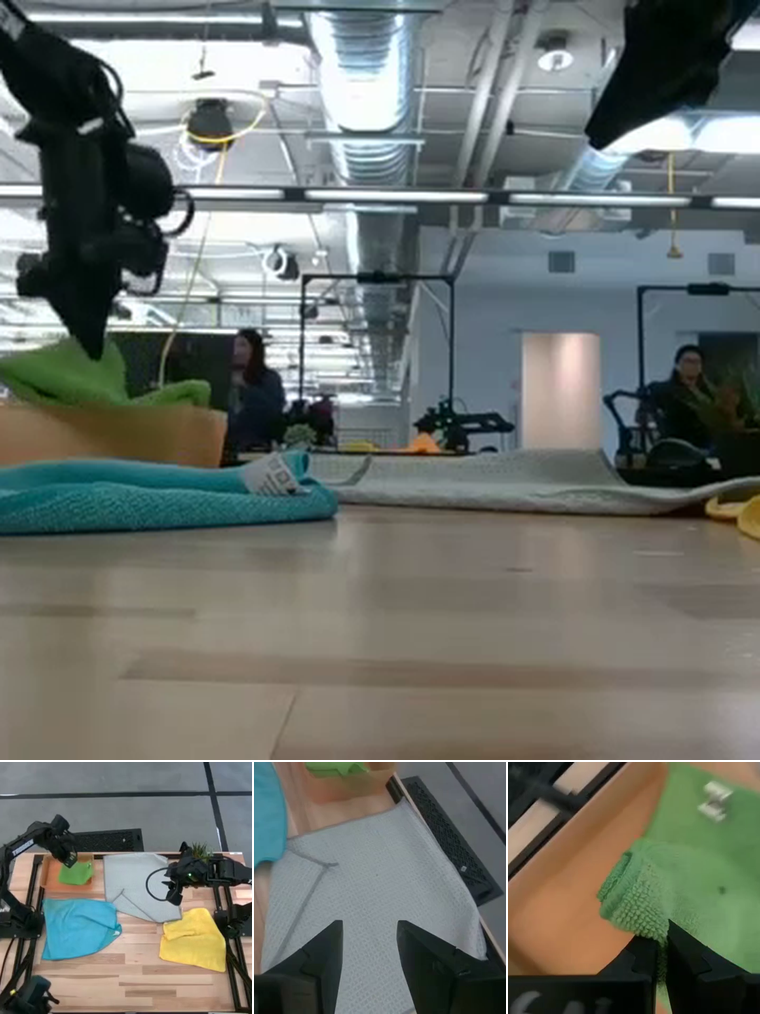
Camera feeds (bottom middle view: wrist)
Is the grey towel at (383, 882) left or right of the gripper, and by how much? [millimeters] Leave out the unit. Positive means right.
+52
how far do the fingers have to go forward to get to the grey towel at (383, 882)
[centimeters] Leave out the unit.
29.6
